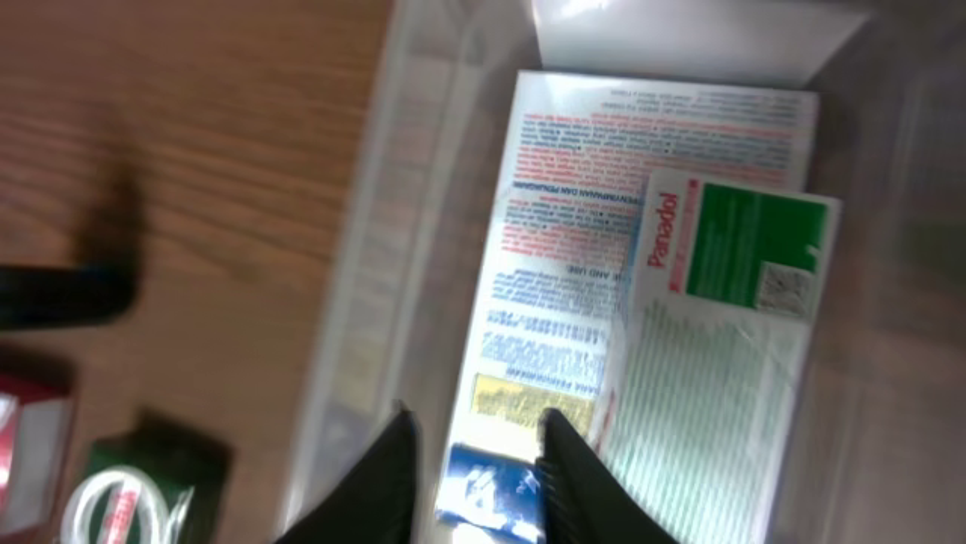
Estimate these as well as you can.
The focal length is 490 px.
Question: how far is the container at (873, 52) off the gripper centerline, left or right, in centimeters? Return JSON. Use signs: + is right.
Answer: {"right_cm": 14.7}

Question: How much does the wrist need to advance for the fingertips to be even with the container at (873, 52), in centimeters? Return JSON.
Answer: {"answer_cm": 12.8}

